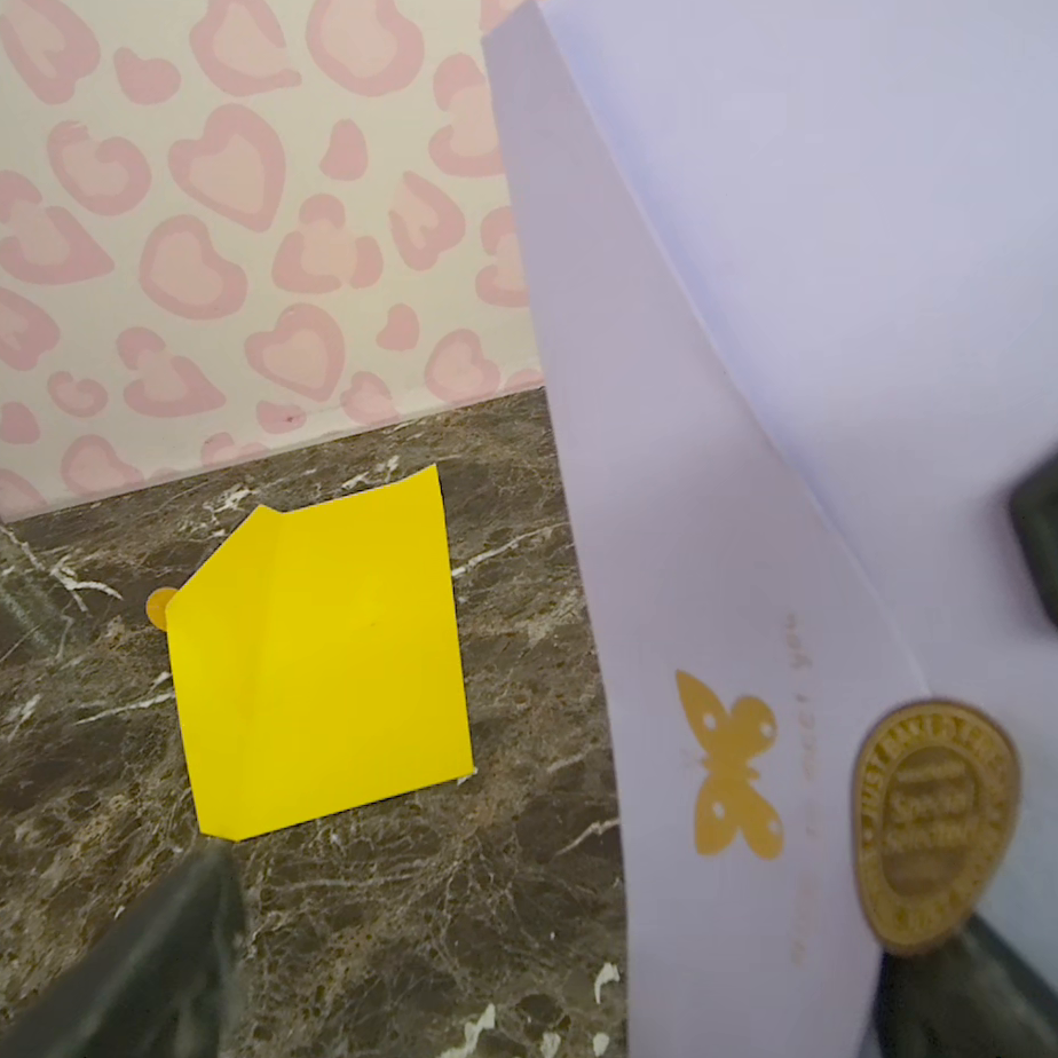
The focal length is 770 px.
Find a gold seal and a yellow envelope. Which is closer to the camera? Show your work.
Gold seal: at (937, 762), depth ≈ 8.2 cm
Yellow envelope: at (310, 624), depth ≈ 43.9 cm
Compare the depths: 8.2 < 43.9
Closer to the camera: gold seal
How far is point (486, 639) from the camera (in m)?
0.415
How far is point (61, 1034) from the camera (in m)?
0.064
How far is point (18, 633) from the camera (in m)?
0.479
